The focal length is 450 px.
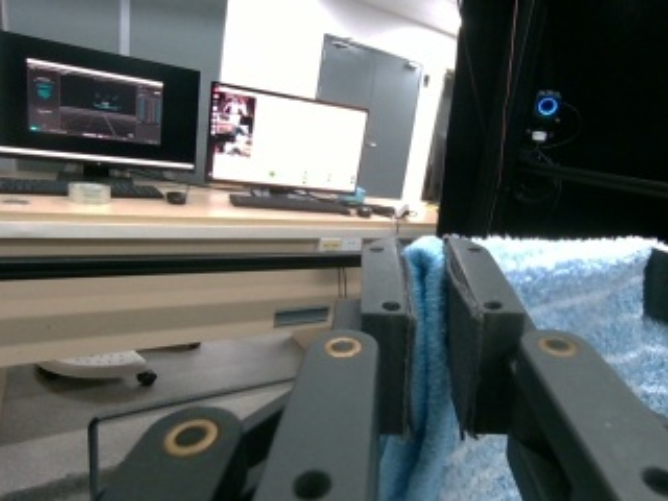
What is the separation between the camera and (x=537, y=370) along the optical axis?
60 millimetres

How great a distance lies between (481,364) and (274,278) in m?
1.481

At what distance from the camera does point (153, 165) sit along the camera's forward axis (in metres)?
1.604

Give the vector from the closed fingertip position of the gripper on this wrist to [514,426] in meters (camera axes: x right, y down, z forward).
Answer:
(0.009, 0.022, -0.040)

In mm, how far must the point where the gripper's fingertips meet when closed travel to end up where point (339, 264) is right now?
1116

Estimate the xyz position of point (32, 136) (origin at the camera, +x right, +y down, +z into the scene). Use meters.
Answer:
(-0.904, -0.343, 1.433)

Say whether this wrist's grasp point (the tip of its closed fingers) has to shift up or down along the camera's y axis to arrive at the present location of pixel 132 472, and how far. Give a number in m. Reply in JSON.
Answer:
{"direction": "down", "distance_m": 0.018}

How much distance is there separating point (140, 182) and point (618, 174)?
5.097ft

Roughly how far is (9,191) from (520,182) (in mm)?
1490

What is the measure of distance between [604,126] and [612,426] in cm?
145.5

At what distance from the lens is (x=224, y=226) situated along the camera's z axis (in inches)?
53.17

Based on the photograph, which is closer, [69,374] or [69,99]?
[69,99]

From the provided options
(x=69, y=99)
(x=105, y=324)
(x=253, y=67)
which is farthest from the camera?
(x=253, y=67)

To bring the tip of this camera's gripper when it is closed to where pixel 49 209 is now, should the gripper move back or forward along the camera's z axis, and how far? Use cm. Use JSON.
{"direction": "forward", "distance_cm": 107.1}

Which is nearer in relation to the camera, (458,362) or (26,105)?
(458,362)

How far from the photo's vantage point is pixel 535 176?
1413 millimetres

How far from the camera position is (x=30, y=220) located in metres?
1.130

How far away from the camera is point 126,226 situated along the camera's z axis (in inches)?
47.91

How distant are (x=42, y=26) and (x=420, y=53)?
4.148 m

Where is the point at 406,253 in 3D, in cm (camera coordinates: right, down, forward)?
(1.7, 0.1, 10.2)

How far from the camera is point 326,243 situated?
5.076 feet

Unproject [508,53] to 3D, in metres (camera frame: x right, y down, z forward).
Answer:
(0.530, -0.600, 1.325)

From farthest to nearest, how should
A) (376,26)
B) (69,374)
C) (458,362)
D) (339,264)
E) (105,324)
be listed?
(376,26)
(69,374)
(105,324)
(339,264)
(458,362)

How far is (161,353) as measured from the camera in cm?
196.5

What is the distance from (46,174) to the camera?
1.525 m

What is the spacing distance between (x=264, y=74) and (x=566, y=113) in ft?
10.840

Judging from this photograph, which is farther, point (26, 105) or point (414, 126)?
point (414, 126)
